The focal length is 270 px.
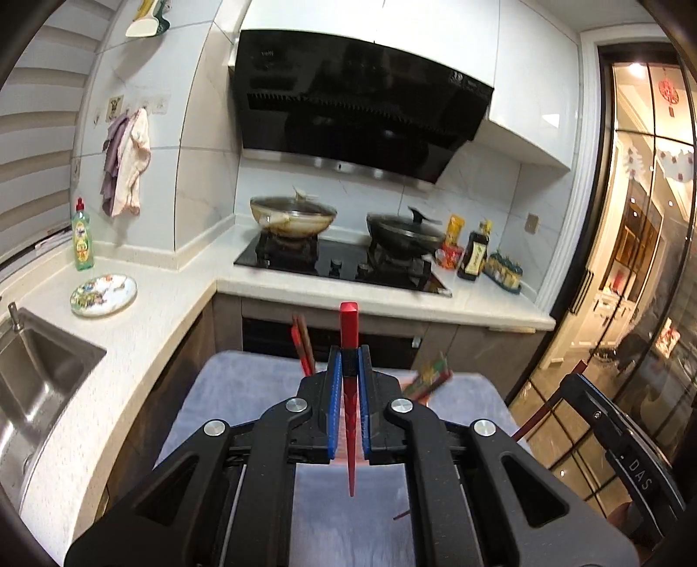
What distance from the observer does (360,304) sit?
0.771m

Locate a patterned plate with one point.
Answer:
(103,295)

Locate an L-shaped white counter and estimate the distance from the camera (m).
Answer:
[166, 314], 0.493 m

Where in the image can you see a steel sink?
(39, 375)

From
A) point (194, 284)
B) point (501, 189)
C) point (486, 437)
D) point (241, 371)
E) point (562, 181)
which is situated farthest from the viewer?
point (501, 189)

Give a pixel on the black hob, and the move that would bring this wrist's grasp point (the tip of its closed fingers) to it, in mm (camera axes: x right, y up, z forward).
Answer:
(336, 262), offset (-43, 104, 759)

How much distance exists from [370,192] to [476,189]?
57.2 cm

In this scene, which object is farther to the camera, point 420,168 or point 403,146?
point 420,168

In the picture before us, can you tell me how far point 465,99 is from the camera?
27.73 inches

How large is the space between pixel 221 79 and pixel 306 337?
86.7 centimetres

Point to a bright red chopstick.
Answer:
(349, 332)

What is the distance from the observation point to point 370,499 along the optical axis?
30.2 centimetres

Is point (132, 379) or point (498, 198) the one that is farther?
point (498, 198)

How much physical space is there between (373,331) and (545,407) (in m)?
0.697

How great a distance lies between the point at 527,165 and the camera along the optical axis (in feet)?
3.707

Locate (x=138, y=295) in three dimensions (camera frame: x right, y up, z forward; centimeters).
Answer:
(-52.7, -3.0, 52.0)

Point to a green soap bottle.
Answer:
[82,238]

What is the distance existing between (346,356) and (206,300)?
2.090 ft

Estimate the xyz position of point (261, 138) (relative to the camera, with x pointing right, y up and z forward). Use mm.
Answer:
(-367, 606, 966)

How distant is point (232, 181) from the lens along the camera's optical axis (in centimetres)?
106.4

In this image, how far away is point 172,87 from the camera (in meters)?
0.458

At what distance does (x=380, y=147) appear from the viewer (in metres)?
1.015

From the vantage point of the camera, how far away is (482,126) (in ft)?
2.754
